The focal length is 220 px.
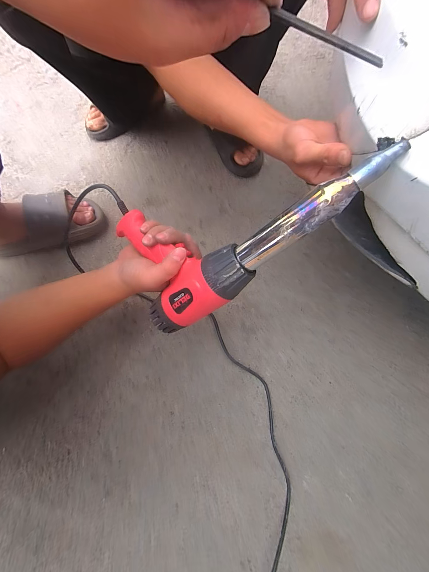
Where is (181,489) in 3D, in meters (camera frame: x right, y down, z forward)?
(-0.060, 0.371, 0.410)

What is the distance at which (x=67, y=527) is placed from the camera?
1.263ft

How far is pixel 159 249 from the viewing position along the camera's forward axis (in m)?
0.292

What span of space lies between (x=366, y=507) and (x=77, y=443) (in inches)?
21.16

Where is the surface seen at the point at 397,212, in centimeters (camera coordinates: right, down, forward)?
(16.6, -6.7, 20.3)

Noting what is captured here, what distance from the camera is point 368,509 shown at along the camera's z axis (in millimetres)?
397

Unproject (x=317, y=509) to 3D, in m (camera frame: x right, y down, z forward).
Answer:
(0.184, 0.399, 0.401)

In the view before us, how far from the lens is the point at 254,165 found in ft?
1.948

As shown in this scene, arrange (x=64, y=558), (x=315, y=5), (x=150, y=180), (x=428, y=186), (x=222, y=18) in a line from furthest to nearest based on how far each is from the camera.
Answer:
(x=315, y=5), (x=150, y=180), (x=64, y=558), (x=428, y=186), (x=222, y=18)

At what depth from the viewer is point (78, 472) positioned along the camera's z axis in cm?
41.0

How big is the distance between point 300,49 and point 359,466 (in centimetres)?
115.2

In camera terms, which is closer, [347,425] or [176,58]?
[176,58]

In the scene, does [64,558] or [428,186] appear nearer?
[428,186]

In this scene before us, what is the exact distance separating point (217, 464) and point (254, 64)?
0.733 metres

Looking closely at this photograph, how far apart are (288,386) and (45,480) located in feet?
1.576

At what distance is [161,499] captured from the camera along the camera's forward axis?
400 mm

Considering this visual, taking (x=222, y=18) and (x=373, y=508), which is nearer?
(x=222, y=18)

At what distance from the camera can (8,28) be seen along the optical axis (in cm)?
33.0

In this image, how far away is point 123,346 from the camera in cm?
47.1

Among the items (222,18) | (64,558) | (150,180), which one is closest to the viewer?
(222,18)

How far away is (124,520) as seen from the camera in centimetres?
38.9

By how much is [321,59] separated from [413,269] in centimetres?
89.0

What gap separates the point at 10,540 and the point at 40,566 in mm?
67
